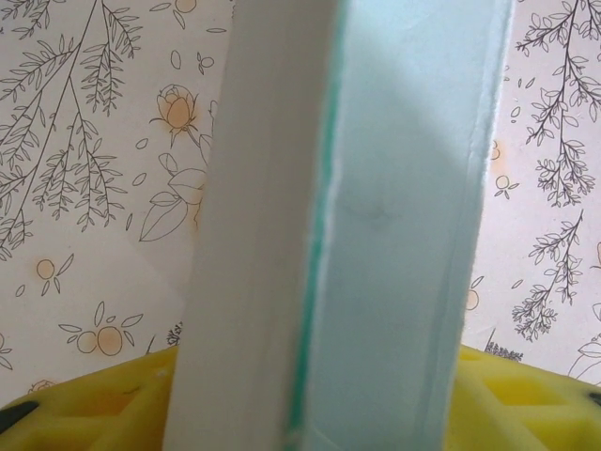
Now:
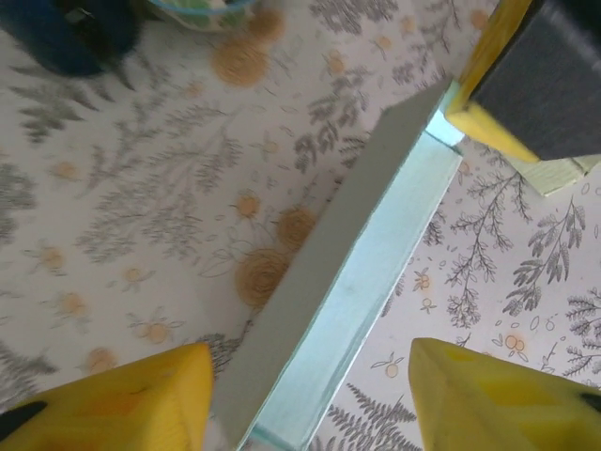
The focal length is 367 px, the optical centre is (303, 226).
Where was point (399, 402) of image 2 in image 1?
[491, 341]
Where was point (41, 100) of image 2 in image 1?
out of view
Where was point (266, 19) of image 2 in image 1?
out of view
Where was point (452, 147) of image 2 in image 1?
out of view
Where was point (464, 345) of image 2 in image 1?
[573, 235]
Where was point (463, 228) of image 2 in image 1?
[539, 42]
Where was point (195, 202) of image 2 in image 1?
[97, 131]
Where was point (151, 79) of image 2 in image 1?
out of view
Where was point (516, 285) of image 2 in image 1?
out of view
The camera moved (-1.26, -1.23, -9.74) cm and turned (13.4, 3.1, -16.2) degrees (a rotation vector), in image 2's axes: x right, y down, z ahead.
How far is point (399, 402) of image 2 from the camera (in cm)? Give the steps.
In image 1: (491, 341)
Lens distortion: small
With the camera's turn undone = (491, 341) rotated by (-13.4, -3.1, 16.2) degrees = (433, 492)
Parallax in y = 492 - 402 = 90 px
Pixels from centre = 492 - 226 = 266 px
Depth = (focal length * move down - pixels from centre * move ahead) / parallax = (367 * (-1.23) - 266 * (-9.74)) / 90 = (-451.41 - (-2590.84)) / 90 = 2139.43 / 90 = 23.8 cm
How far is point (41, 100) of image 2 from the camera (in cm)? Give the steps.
In image 1: out of view, so can't triangulate
Depth by eye ~ 27.1 cm
